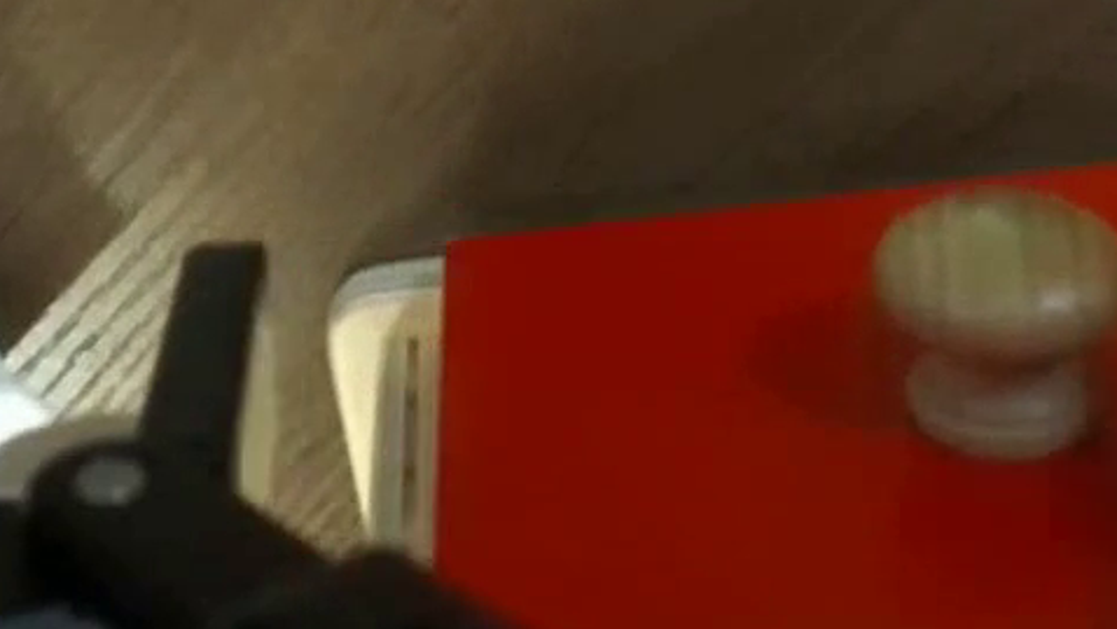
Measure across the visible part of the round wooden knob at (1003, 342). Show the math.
True span ≈ 2.5 cm
Edge pixels: (1003, 190), (1003, 459)
Span in the image = 459 - 190 = 269 px
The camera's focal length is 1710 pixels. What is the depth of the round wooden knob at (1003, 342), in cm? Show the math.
Distance = focal length · true span / span in the image = 1710 · 2.5 / 269 = 15.9 cm
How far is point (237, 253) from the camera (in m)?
0.151
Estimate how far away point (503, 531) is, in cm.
16.0
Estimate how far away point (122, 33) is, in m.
0.219
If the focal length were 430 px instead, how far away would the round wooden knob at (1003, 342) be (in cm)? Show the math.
Distance = focal length · true span / span in the image = 430 · 2.5 / 269 = 4.0 cm
